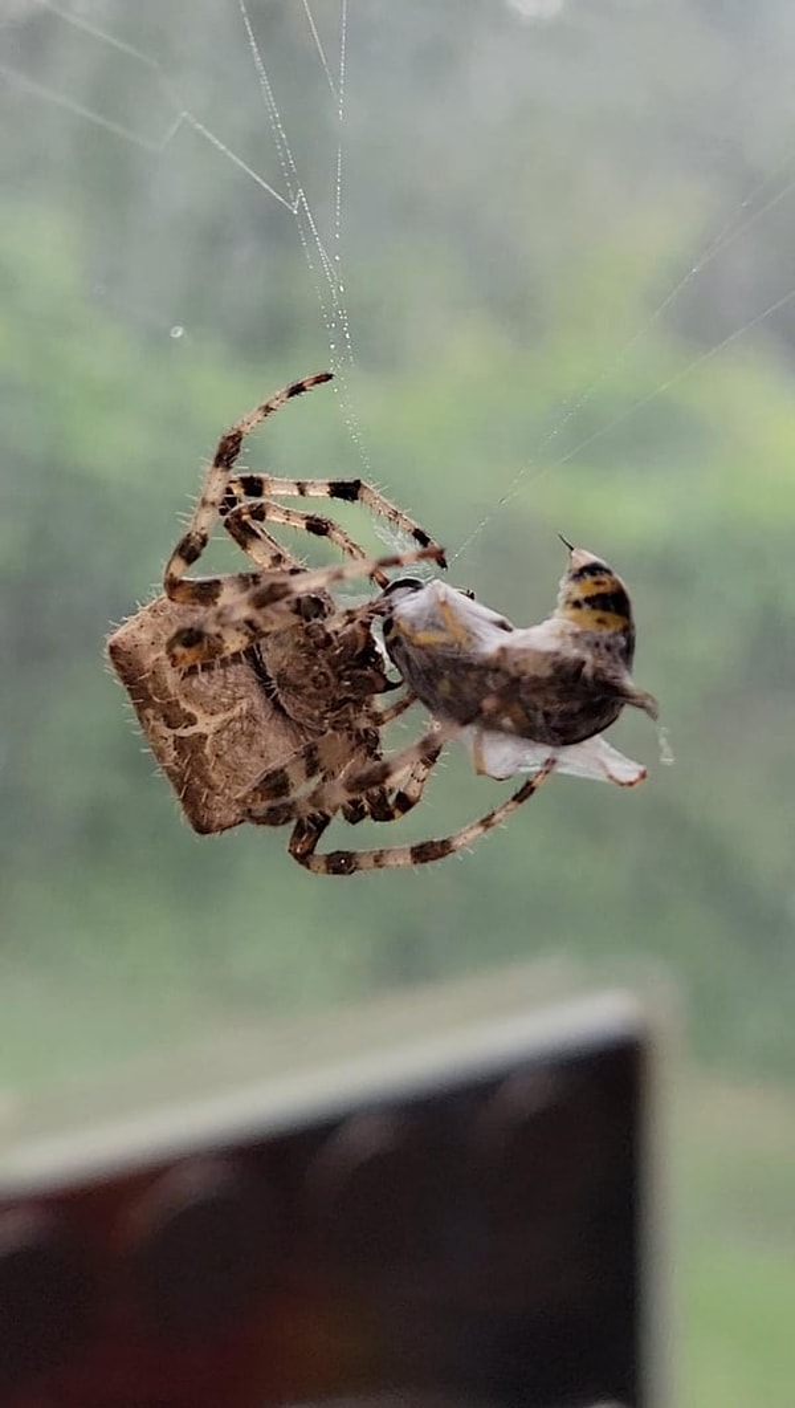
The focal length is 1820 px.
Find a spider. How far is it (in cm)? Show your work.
Location: (281, 672)
Opposite edges: (219, 444), (349, 870)
Size in the image = √((349 - 219)² + (870 - 444)²) = 445 px
Physical size ≈ 2.3 cm
Distance from the camera = focal length · physical size / size in the image = 1820 · 2.3 / 445 = 9.4 cm
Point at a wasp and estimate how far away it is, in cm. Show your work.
Location: (525, 672)
Opposite edges: (384, 627), (657, 713)
Size in the image = √((657 - 384)² + (713 - 627)²) = 286 px
Physical size ≈ 1.3 cm
Distance from the camera = focal length · physical size / size in the image = 1820 · 1.3 / 286 = 8.3 cm
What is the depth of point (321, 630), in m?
0.094
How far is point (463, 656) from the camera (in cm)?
8.2
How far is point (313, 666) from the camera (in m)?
0.095
